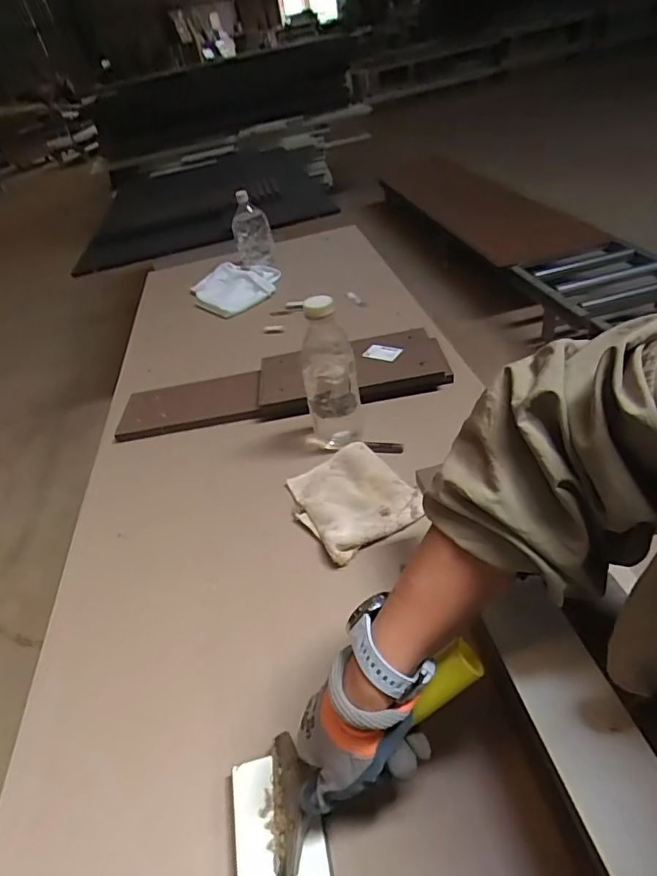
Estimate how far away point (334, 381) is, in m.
0.723
